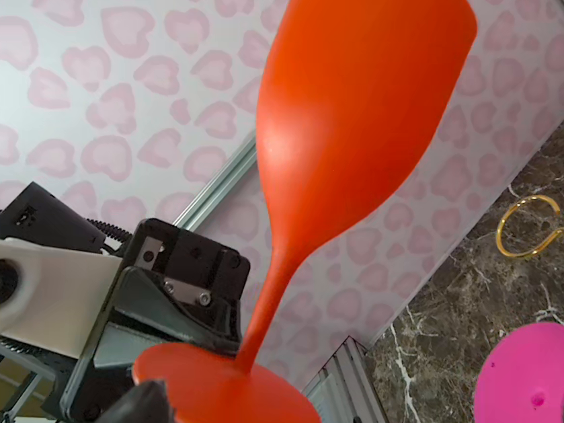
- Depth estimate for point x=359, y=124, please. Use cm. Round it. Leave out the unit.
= 17
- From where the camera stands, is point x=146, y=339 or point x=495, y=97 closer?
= point x=146, y=339
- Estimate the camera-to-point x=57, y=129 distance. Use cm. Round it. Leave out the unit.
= 74
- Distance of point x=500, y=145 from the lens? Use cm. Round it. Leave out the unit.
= 83
